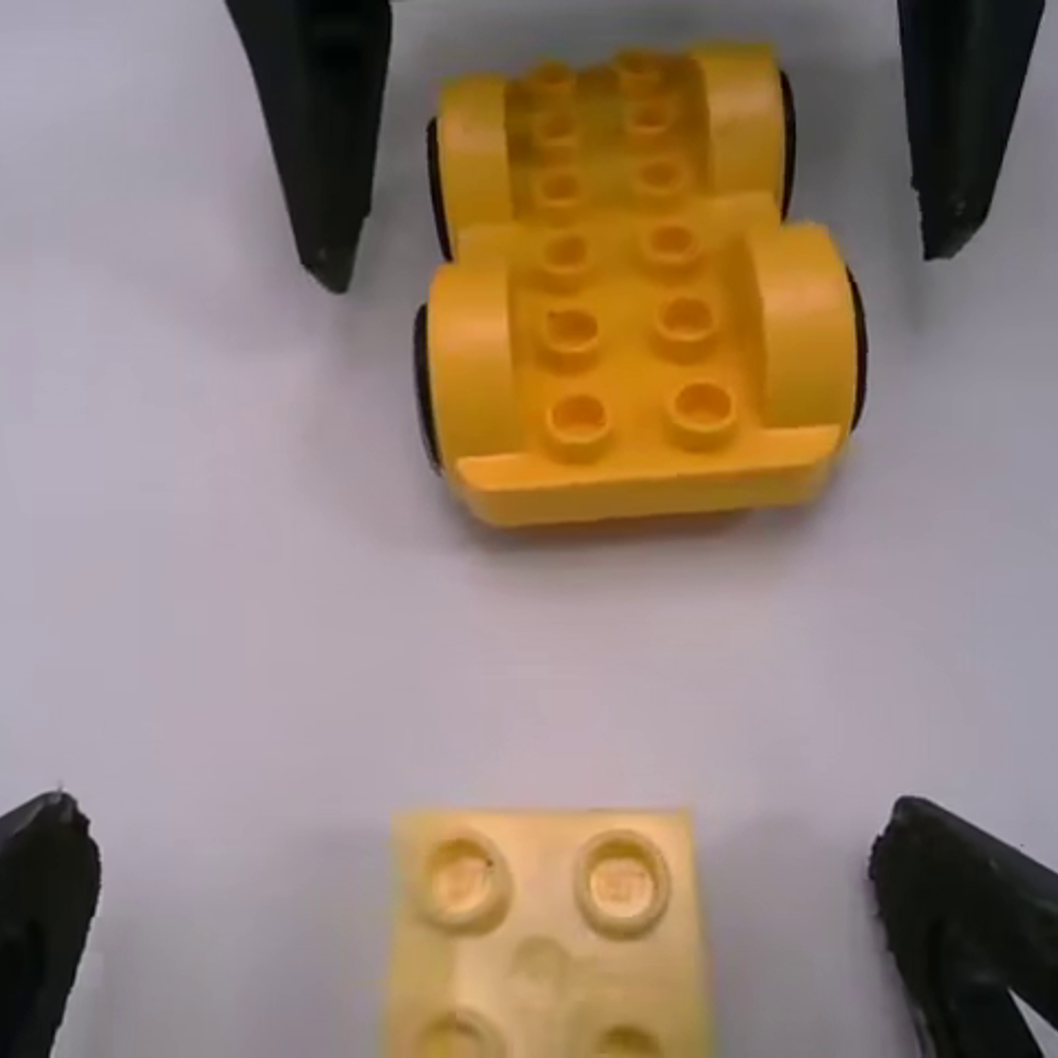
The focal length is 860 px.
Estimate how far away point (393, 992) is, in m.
0.08
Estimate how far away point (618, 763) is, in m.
0.11
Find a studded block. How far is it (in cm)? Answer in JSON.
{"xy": [545, 937], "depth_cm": 8.5}
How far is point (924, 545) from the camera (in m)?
0.12
